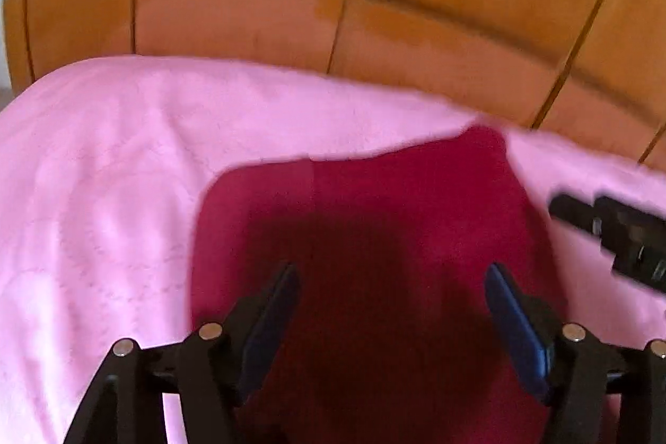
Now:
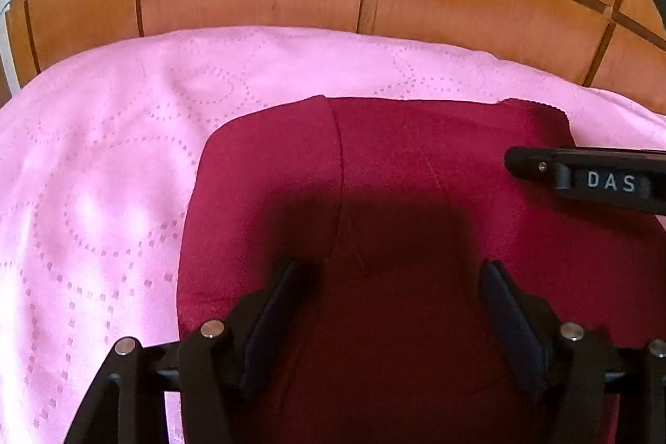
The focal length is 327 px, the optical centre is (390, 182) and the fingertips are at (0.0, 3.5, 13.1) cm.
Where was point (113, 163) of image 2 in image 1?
[126, 192]
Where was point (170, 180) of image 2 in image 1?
[175, 211]
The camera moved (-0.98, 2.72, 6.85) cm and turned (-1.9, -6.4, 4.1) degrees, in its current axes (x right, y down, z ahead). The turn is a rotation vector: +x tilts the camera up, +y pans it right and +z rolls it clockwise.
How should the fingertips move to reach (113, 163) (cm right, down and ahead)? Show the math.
Match in image 1: (126, 192)
Lens distortion: large, but it mostly cancels out here
Without the rotation = (126, 192) rotated by (1.9, 6.4, -4.1) degrees = (183, 197)
Disparity in x = 183 - 113 = 70 px
Pixels from centre = 183 - 390 = -207 px
Depth = (focal length · move right - pixels from centre · move ahead) / disparity = (327 · (-0.98) - (-207) · 6.85) / 70 = (-320.46 - (-1417.95)) / 70 = 1097.49 / 70 = 15.7 cm
Right of the camera ≈ -18.3 cm
Down from the camera ≈ -1.3 cm
From the fingertips = (right, down, depth) - fingertips = (-18.3, -1.3, 15.7) - (0.0, 3.5, 13.1) = (-18.3, -4.8, 2.6) cm
Between the fingers? no
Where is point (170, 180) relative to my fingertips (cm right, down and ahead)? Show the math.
Match in image 1: (175, 211)
Lens distortion: too large to triangulate
Depth ≈ 15.8 cm
Right of the camera ≈ -12.7 cm
Down from the camera ≈ -0.2 cm
From the fingertips = (right, down, depth) - fingertips = (-12.7, -0.2, 15.8) - (0.0, 3.5, 13.1) = (-12.7, -3.7, 2.7) cm
Between the fingers? no
